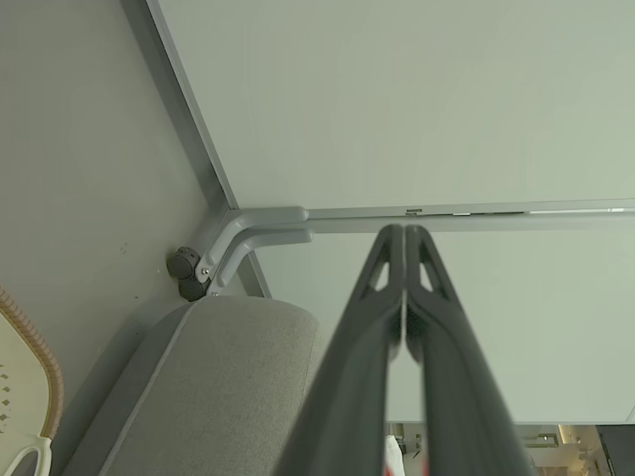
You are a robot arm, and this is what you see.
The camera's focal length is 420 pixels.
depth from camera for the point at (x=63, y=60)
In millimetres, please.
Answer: 654 millimeters
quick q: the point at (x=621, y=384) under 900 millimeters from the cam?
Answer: no
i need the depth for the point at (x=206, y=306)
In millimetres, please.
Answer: 756 millimeters
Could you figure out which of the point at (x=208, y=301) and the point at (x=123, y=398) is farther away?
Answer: the point at (x=208, y=301)
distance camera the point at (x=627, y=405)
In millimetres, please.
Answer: 1306 millimeters
